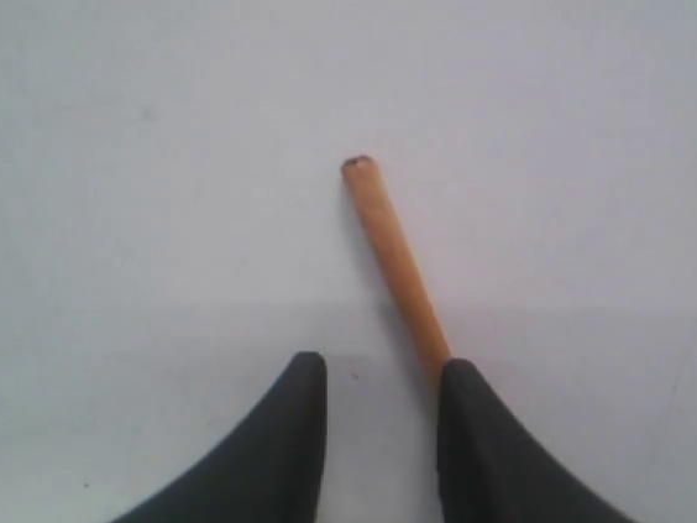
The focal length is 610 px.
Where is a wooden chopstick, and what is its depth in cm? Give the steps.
Pixel: (391, 254)
Endpoints: (354, 157), (439, 373)
Apparent size = √((439 − 354)² + (373 − 157)²) = 232 px
Actual size ≈ 5.0 cm
Depth = focal length × actual size / apparent size = 610 × 5.0 / 232 = 13.1 cm
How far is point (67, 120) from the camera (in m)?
0.119
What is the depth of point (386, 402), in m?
0.137
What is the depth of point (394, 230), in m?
0.127
